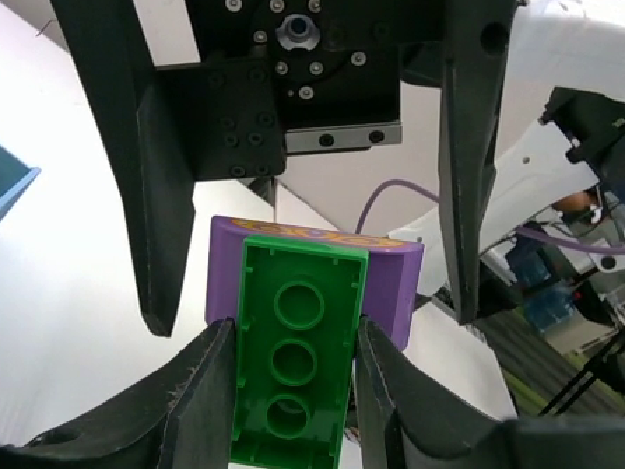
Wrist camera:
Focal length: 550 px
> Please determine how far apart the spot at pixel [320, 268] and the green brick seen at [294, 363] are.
Approx. 0.027 m
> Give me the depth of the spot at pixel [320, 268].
Approx. 0.138 m
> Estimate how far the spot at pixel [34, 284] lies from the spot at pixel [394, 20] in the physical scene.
Approx. 0.358 m
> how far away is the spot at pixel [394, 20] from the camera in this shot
Approx. 0.186 m
